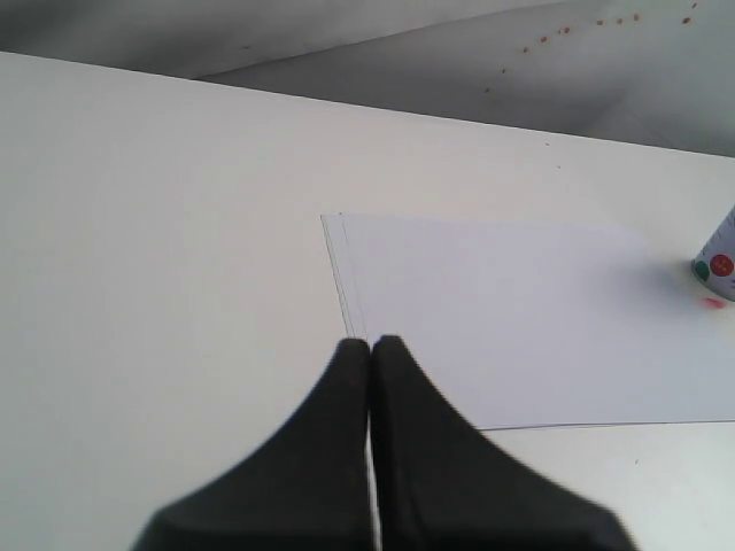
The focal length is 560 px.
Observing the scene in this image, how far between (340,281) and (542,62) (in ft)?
1.75

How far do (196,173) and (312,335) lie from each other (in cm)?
20.3

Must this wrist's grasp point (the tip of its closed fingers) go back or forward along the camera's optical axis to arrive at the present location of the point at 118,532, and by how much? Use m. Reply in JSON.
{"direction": "forward", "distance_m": 0.144}

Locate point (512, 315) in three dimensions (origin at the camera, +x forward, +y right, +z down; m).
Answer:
(0.435, 0.113, 0.050)

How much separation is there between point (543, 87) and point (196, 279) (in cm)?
62.1

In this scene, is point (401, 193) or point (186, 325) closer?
point (186, 325)

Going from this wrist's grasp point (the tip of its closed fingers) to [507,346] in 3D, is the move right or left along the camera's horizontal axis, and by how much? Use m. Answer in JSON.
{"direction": "right", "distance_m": 0.100}

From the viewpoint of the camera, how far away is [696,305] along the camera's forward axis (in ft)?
1.61

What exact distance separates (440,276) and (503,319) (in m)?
0.06

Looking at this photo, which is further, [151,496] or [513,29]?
[513,29]

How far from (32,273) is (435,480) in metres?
0.38

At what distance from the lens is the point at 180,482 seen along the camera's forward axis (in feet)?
0.94

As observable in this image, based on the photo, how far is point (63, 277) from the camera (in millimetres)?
373

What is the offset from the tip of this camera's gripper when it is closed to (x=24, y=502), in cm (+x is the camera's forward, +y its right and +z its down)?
(14.5, -16.0, 8.5)

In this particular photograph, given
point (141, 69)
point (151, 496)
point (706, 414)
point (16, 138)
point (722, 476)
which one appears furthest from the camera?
point (141, 69)

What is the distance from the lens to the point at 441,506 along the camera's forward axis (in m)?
0.06

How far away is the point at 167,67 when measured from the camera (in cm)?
73.2

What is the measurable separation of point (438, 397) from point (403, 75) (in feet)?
2.45

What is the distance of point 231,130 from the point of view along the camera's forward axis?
0.56 m

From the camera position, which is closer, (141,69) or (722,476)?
(722,476)

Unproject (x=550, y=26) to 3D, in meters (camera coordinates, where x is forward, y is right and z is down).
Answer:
(0.755, 0.245, -0.296)

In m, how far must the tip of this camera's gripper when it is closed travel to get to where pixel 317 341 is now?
0.26

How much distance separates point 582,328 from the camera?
43.7 cm

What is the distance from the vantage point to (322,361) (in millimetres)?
364

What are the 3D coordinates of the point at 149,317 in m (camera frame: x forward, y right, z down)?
(0.362, -0.138, 0.043)

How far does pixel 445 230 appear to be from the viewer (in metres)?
0.51

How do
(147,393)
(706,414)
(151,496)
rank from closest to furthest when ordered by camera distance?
(151,496)
(147,393)
(706,414)
